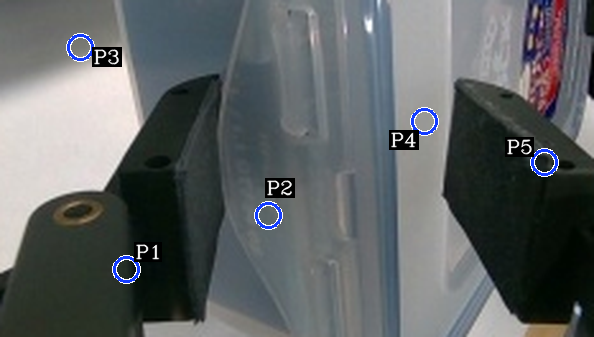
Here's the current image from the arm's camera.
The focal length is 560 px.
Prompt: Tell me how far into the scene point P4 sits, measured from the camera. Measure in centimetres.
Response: 13.5 cm.

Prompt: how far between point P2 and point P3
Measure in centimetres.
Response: 15.2 cm.

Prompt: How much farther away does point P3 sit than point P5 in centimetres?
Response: 15.5 cm.

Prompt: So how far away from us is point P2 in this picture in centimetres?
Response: 12.9 cm.

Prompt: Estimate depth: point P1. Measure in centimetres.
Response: 6.7 cm.

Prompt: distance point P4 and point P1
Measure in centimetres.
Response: 8.9 cm.

